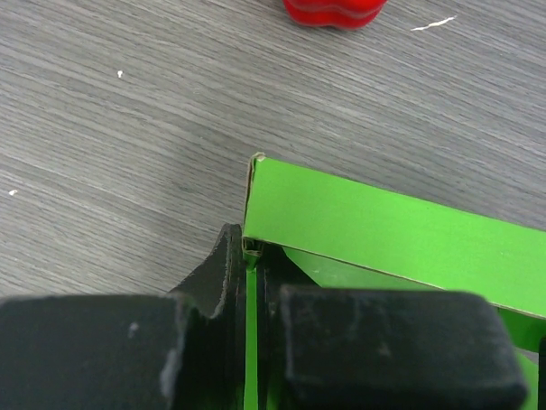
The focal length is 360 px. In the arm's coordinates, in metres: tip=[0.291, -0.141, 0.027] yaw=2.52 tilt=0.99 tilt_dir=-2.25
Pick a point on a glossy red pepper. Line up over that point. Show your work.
Glossy red pepper: pixel (346, 3)
Spot straight below the gripper: (247, 238)
Error right in the picture ≈ 0.037 m
Error up in the picture ≈ 0.093 m
Picture right, in the arm's axes = (cos(yaw), sin(yaw)) = (cos(2.52), sin(2.52)) = (-0.813, 0.582)
Picture up, in the arm's axes = (-sin(yaw), cos(yaw)) = (-0.582, -0.813)
Move = error right * picture right + error up * picture up = 0.037 * (-0.813, 0.582) + 0.093 * (-0.582, -0.813) = (-0.084, -0.054) m
New position = tip + move = (0.291, -0.141) + (-0.084, -0.054) = (0.207, -0.195) m
Distance to move = sqrt((-0.084)^2 + (-0.054)^2) = 0.100 m
Lined up already (within 0.02 m)? 0.100 >= 0.02, so no
